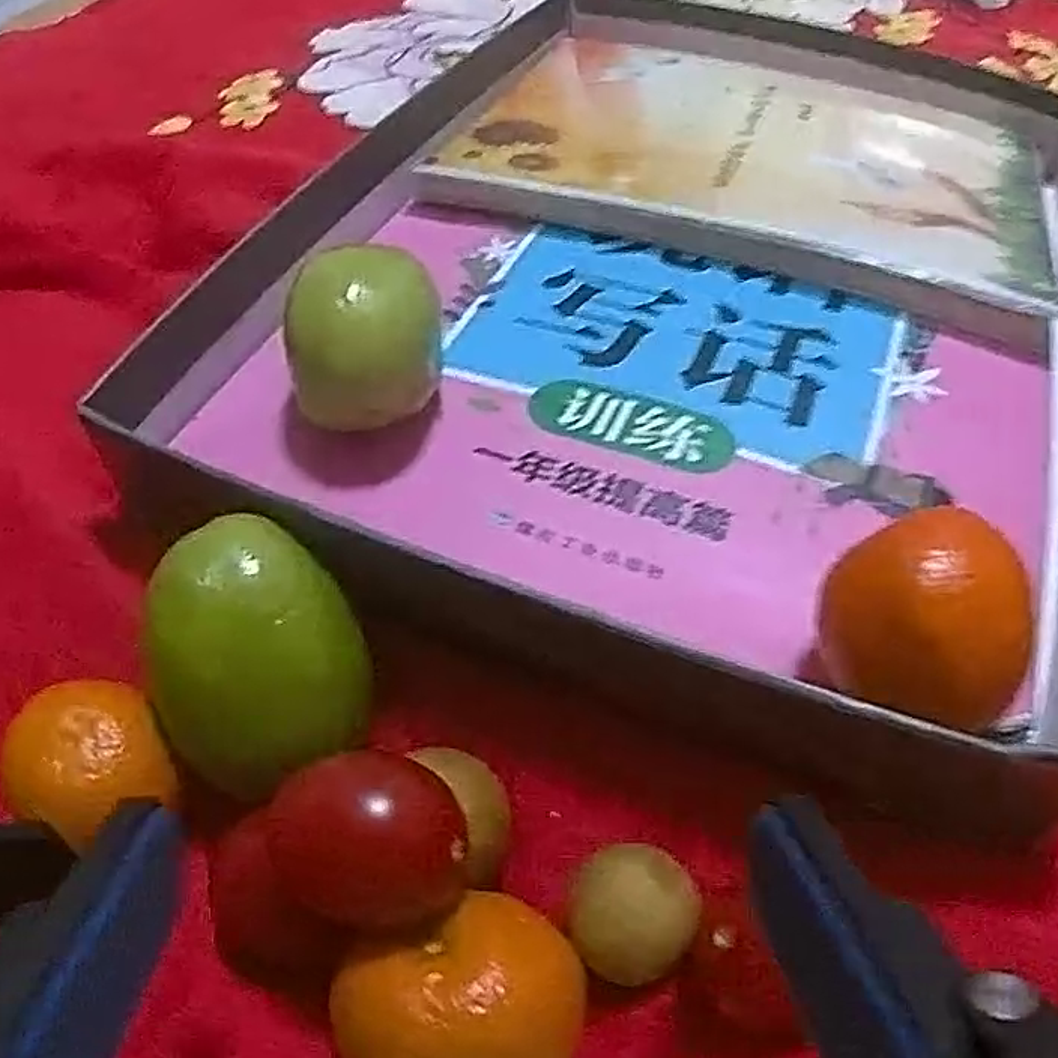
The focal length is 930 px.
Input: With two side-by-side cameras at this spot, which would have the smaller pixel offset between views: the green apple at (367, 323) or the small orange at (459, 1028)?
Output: The green apple
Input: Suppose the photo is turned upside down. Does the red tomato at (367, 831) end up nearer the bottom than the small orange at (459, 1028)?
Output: Yes
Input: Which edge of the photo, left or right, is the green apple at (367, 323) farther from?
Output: Right
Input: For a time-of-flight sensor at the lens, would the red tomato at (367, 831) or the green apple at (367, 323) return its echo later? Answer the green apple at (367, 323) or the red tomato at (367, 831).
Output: The green apple
